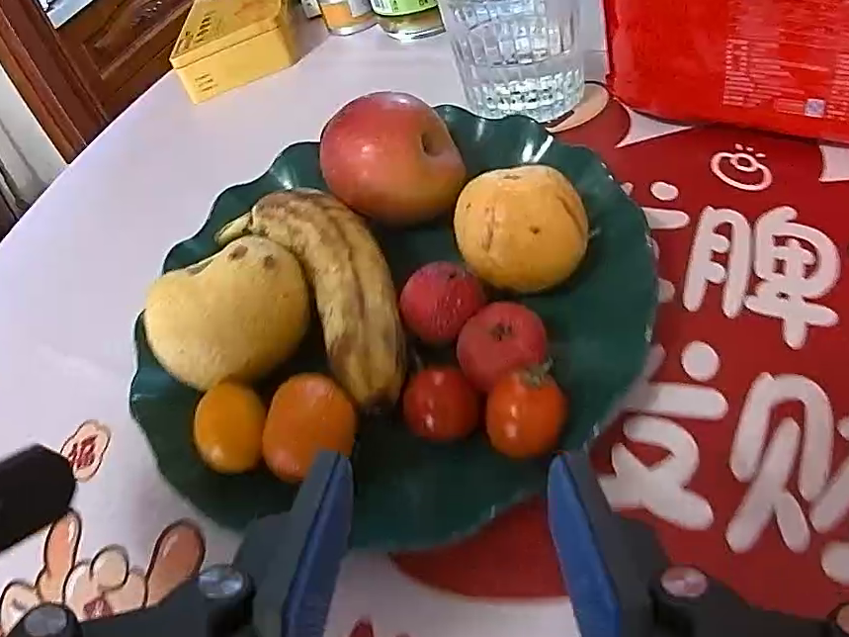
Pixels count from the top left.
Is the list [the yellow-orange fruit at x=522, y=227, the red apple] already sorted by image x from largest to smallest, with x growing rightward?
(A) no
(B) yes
B
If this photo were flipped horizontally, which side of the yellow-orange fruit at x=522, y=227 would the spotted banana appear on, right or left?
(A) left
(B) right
B
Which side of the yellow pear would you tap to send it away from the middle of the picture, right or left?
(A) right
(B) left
A
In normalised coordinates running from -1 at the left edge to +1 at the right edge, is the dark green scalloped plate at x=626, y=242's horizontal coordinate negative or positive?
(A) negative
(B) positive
B
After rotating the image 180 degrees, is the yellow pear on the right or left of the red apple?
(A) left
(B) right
B
